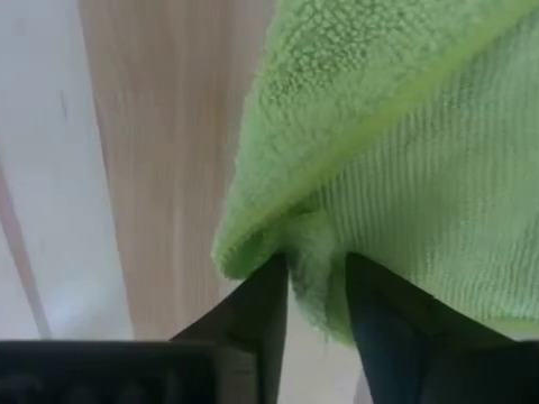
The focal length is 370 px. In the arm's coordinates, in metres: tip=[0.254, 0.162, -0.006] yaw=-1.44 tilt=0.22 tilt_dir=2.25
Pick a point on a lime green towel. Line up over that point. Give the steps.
Lime green towel: pixel (439, 157)
Where the gripper would land: (317, 267)
Error right in the picture ≈ 0.029 m
Error up in the picture ≈ 0.036 m
Picture right, in the arm's axes = (cos(yaw), sin(yaw)) = (cos(-1.44), sin(-1.44)) = (0.130, -0.991)
Picture up, in the arm's axes = (-sin(yaw), cos(yaw)) = (0.991, 0.130)
Move = error right × picture right + error up × picture up = 0.029 × (0.130, -0.991) + 0.036 × (0.991, 0.130) = (0.039, -0.024) m
Goal = tip + move = (0.254, 0.162) + (0.039, -0.024) = (0.293, 0.138) m
Distance to move = √(0.039² + (-0.024)²) = 0.046 m
Lined up to begin with (within 0.02 m)? 0.046 ≥ 0.02, so no
